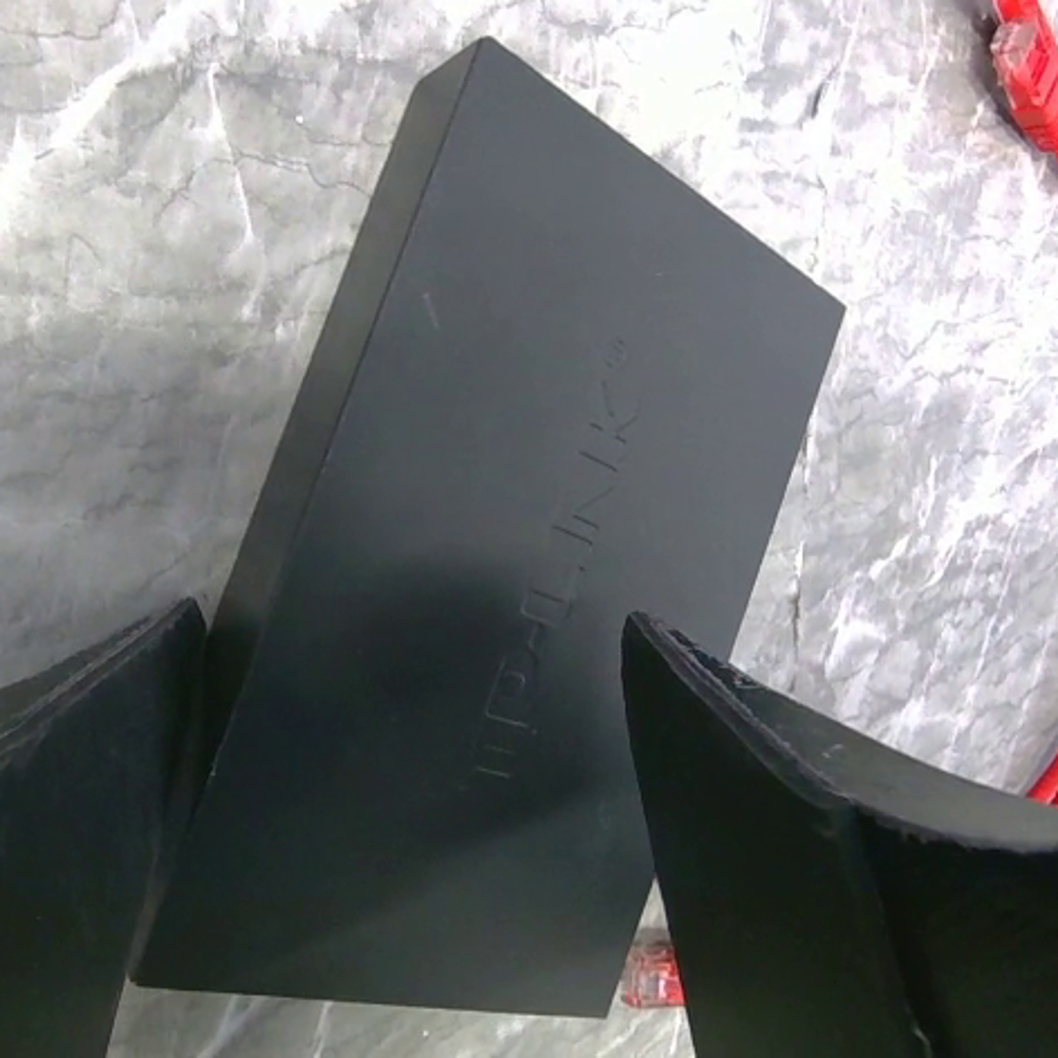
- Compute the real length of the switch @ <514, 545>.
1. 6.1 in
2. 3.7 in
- 1
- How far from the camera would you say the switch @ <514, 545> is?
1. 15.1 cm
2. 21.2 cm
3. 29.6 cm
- 1
